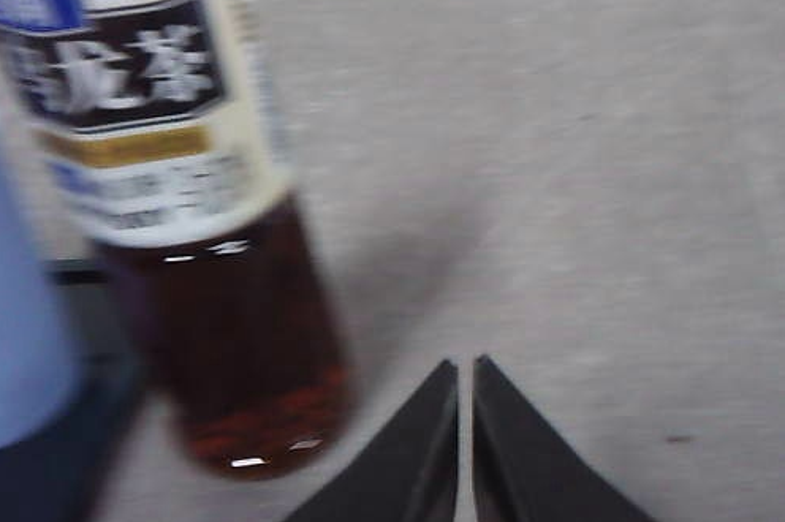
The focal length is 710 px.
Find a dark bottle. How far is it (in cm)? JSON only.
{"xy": [165, 152], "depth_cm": 17.2}
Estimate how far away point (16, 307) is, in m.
0.242
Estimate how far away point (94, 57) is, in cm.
15.8
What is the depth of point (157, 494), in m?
0.240
